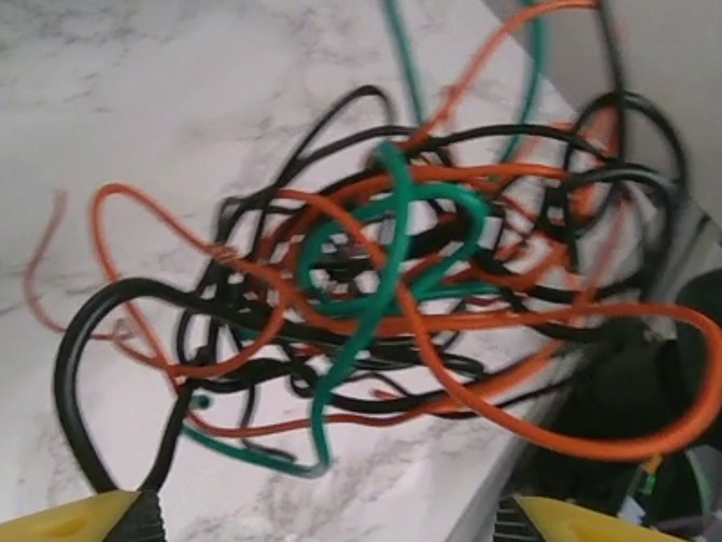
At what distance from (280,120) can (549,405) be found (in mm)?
246

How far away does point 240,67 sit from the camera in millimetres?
433

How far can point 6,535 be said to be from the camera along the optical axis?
74 mm

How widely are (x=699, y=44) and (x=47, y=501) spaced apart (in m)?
0.620

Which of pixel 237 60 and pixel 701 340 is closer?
pixel 701 340

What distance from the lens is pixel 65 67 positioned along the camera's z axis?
362mm

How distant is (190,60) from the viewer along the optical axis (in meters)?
0.413

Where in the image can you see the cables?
(417,261)

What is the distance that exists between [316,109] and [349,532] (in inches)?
10.20

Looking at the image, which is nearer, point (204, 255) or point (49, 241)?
point (49, 241)

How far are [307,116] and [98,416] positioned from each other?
0.235m

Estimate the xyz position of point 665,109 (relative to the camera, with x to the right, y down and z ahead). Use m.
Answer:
(0.279, -0.148, 0.669)

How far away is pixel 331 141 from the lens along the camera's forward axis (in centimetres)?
44.7

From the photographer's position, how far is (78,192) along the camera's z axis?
334mm

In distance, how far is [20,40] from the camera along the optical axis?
354mm

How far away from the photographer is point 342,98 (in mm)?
469

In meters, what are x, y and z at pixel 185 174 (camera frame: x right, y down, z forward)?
(-0.094, -0.051, 0.374)

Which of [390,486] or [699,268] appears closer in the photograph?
[390,486]
